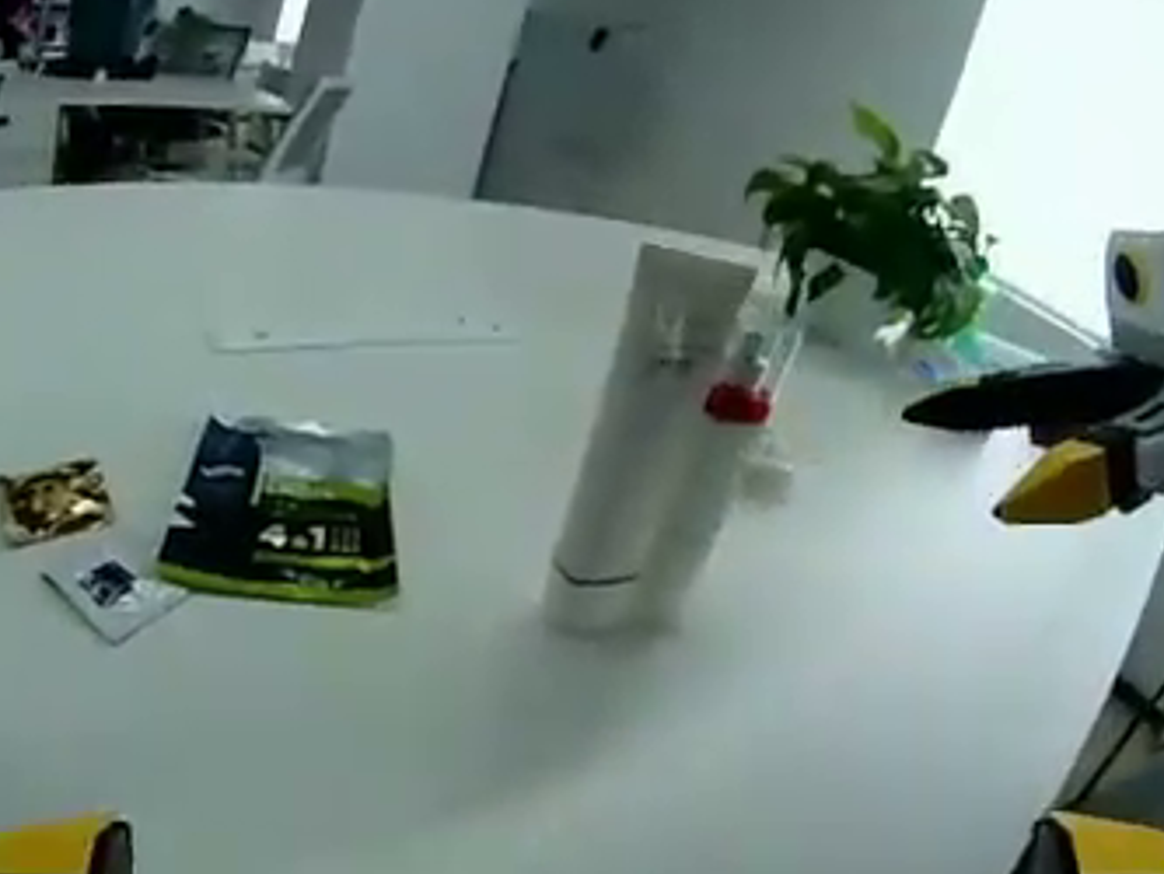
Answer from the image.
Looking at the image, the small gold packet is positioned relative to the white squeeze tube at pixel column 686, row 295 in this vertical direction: down.
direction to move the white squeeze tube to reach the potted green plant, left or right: right
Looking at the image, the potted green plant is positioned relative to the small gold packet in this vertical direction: up.
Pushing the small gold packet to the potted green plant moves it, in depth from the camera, farther
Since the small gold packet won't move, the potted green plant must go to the left in the image to meet it.
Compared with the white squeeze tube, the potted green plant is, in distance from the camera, farther.
